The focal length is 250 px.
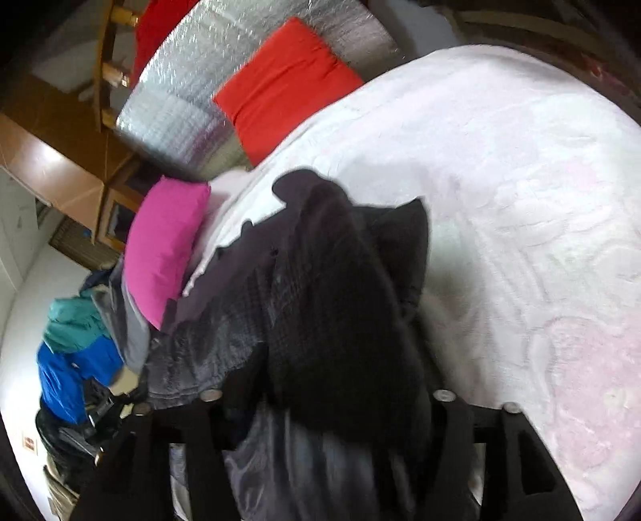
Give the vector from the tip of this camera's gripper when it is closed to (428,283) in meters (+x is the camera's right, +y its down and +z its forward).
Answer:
(0.066, -0.035, 0.019)

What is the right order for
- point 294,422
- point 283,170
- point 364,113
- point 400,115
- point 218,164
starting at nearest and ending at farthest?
point 294,422
point 400,115
point 364,113
point 283,170
point 218,164

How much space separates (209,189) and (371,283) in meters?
0.454

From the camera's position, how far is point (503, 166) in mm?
135

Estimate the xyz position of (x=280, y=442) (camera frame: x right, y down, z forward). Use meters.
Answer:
(-0.020, 0.072, 0.093)

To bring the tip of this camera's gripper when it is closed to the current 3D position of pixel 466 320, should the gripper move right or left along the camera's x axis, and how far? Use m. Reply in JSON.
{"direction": "right", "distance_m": 0.079}

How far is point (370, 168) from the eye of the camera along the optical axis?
235 mm

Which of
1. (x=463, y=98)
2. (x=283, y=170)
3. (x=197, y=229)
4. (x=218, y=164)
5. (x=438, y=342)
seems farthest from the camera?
(x=218, y=164)

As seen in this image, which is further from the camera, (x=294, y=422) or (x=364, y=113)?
(x=364, y=113)

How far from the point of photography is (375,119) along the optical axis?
0.912ft

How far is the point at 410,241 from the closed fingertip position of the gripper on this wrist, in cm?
7.5

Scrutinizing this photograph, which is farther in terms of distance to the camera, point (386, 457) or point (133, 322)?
point (133, 322)

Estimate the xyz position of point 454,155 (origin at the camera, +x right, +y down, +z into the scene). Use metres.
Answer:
(0.111, -0.109, 0.170)

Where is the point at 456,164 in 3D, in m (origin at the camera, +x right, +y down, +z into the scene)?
(0.108, -0.096, 0.165)

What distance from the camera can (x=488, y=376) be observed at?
0.100 meters

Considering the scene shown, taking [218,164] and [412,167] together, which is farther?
[218,164]

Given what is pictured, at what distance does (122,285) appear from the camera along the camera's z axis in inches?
26.60

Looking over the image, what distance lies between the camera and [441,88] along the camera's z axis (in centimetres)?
21.6

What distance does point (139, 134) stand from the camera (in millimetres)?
650

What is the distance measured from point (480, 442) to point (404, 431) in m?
0.031

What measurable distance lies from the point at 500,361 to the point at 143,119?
115.5 centimetres

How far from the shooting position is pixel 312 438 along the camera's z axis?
0.087 meters

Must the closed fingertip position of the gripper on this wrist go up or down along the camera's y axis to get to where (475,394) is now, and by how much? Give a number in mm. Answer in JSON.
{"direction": "down", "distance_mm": 22}

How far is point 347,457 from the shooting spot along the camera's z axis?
7.6 centimetres

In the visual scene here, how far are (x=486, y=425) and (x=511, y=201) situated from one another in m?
0.140

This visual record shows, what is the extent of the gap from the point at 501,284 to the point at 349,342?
0.094 meters

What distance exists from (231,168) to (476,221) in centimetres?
100.3
